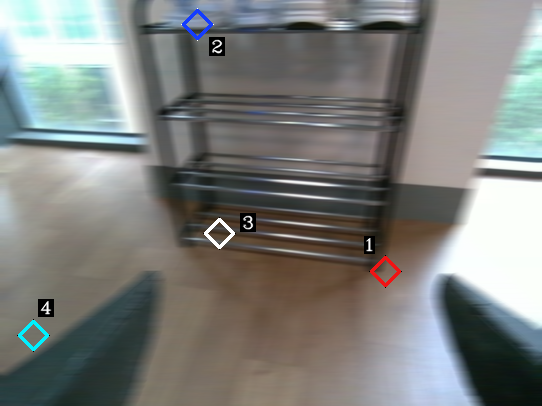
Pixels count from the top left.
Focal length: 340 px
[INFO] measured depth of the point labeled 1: 86 cm
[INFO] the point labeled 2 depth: 63 cm
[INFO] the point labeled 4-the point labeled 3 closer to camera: The point labeled 4
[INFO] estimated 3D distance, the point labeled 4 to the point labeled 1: 83 cm
